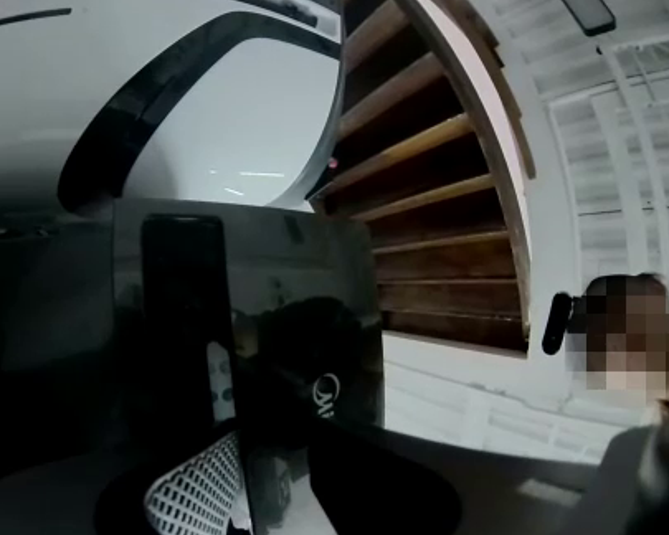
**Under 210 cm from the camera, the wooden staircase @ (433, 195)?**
yes

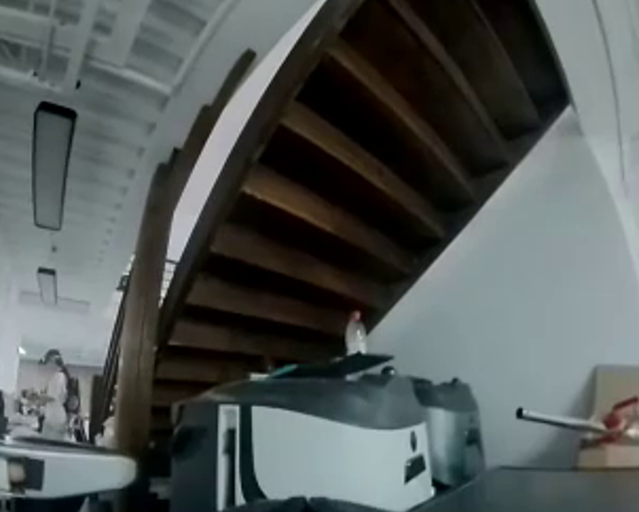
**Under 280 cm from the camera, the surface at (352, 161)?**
yes

